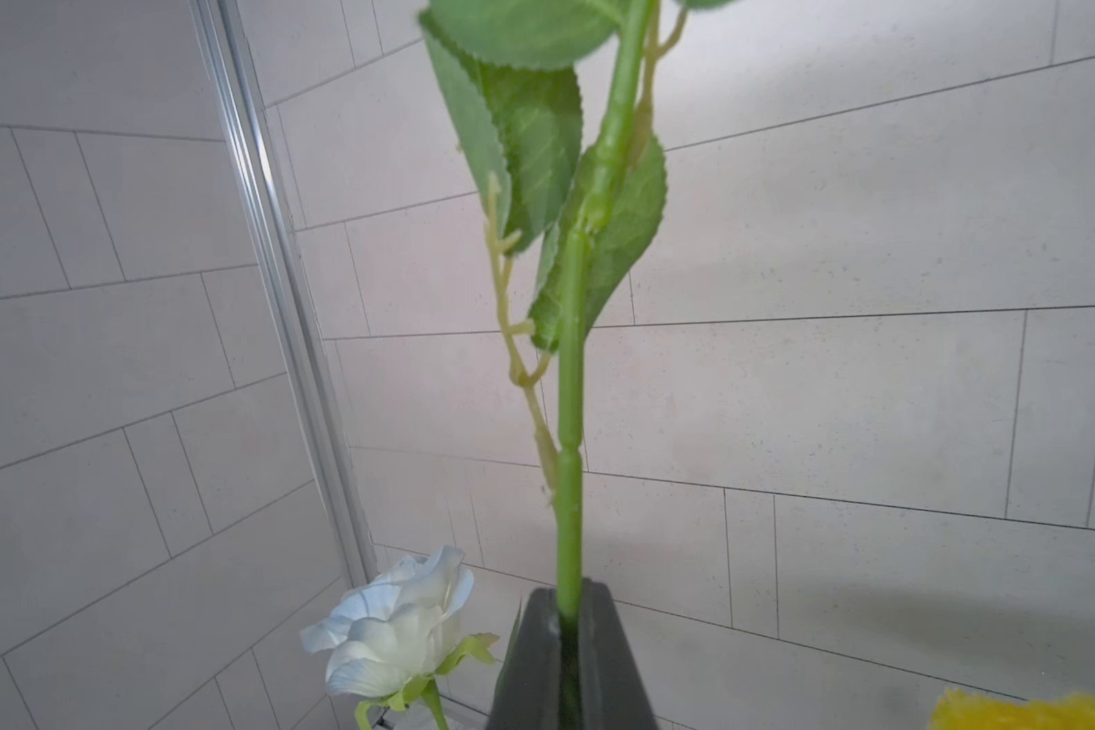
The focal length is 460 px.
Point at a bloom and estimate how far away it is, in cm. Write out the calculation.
Location: (390, 631)
Opposite edges: (371, 582), (428, 675)
Size in the image = √((428 − 371)² + (675 − 582)²) = 109 px
Real size ≈ 4.7 cm
Distance = focal length × real size ÷ size in the image = 460 × 4.7 ÷ 109 = 19.8 cm
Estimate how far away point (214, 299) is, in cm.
47.9
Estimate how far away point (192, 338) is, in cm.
46.5
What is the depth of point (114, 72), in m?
0.409
